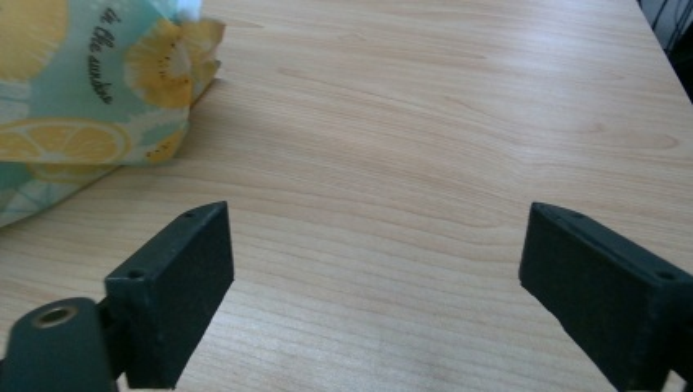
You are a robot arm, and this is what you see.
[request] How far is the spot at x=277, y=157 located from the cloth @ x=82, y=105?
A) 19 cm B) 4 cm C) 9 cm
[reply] C)
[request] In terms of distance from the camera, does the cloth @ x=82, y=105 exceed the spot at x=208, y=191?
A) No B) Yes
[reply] A)
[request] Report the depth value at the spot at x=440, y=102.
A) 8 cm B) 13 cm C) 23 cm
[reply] C)
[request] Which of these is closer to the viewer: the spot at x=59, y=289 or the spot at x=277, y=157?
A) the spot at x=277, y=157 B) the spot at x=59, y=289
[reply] B)
